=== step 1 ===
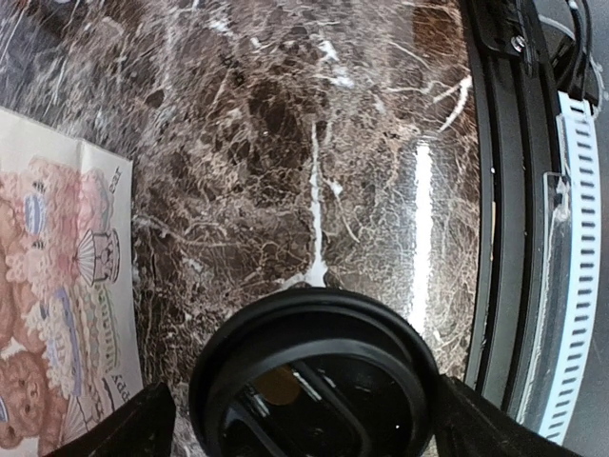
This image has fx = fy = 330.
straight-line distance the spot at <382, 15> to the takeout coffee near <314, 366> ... 0.247 m
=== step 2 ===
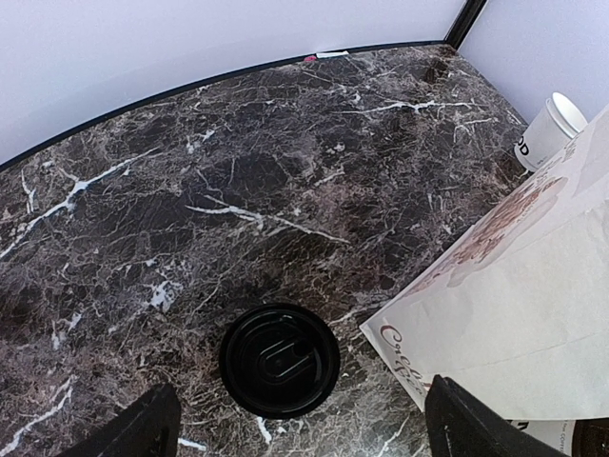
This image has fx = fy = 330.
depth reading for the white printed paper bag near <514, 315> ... 0.140 m
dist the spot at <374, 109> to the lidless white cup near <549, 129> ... 0.281 m
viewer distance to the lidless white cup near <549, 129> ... 0.377 m
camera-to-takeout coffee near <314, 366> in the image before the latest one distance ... 0.089 m
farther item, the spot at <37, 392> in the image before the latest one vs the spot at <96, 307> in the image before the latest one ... The spot at <96, 307> in the image before the latest one
